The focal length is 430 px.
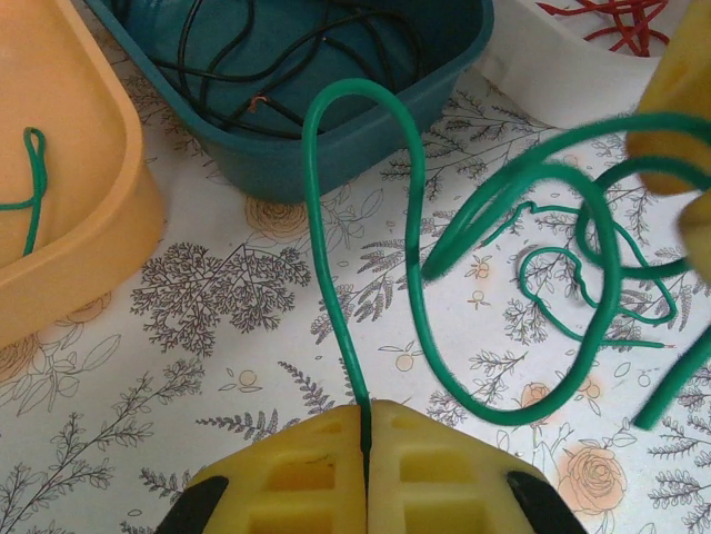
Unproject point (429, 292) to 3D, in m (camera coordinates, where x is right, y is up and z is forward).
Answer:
(0.036, -0.012, 0.220)

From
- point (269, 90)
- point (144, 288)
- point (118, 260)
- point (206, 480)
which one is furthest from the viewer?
point (269, 90)

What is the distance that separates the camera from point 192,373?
0.196m

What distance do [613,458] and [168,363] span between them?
209 millimetres

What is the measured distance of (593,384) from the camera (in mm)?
208

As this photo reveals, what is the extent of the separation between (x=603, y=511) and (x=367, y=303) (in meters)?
0.139

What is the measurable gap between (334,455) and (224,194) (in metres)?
0.188

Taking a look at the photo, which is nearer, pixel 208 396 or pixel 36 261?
pixel 36 261

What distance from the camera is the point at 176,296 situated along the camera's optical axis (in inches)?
8.22

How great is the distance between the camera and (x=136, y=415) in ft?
0.616

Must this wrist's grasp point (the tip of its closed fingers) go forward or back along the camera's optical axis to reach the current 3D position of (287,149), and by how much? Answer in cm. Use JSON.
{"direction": "forward", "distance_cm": 7.3}

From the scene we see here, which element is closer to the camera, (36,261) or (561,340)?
(36,261)

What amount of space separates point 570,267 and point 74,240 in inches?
8.93

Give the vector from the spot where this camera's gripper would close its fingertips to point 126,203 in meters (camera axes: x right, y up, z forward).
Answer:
(-0.087, 0.058, 0.064)

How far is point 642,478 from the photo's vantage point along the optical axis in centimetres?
19.4

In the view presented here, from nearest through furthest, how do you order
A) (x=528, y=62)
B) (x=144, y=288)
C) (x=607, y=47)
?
(x=144, y=288)
(x=528, y=62)
(x=607, y=47)

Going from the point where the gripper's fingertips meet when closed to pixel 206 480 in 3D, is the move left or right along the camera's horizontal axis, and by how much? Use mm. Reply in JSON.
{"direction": "left", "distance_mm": 25}

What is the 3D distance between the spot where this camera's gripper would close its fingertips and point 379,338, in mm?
115

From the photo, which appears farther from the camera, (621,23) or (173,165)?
(621,23)

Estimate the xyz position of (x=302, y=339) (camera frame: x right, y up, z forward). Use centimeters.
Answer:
(-2.7, -3.4, 20.6)

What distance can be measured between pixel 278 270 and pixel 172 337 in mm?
58

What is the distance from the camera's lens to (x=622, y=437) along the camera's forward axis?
200mm

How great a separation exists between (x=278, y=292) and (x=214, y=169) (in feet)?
0.261

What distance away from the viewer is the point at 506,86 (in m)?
0.261

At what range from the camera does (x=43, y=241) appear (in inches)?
8.27

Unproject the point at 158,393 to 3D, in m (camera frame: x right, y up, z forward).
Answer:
(-0.090, -0.056, 0.192)

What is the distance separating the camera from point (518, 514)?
0.054 m
